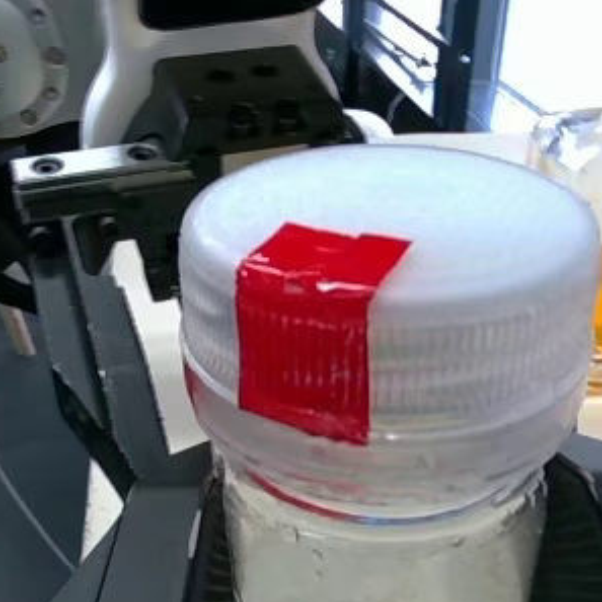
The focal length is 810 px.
width (the white cap):
35 mm
